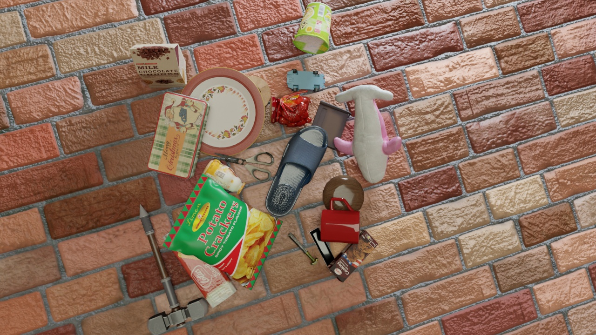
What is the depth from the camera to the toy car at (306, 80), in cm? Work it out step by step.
Edges: (286, 80), (325, 81)
Actual size parallel to the image plane ≈ 10.4 cm
Size in pixels = √((325 - 286)² + (81 - 80)²) = 39 px
Focal length ≈ 430 px
Depth = focal length × actual size / size in pixels = 430 × 10.4 / 39 = 114.7 cm
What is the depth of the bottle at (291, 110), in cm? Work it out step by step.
Edges: (270, 119), (311, 119)
Actual size parallel to the image plane ≈ 10.7 cm
Size in pixels = 311 - 270 = 41 px
Depth = focal length × actual size / size in pixels = 430 × 10.7 / 41 = 112.2 cm
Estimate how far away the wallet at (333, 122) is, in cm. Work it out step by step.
Edges: (343, 109), (328, 147)
Actual size parallel to the image plane ≈ 11.2 cm
Size in pixels = √((343 - 328)² + (147 - 109)²) = 41 px
Depth = focal length × actual size / size in pixels = 430 × 11.2 / 41 = 117.5 cm
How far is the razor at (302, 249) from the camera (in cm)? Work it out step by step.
Edges: (287, 235), (316, 263)
Actual size parallel to the image plane ≈ 10.7 cm
Size in pixels = √((316 - 287)² + (263 - 235)²) = 40 px
Depth = focal length × actual size / size in pixels = 430 × 10.7 / 40 = 115.0 cm
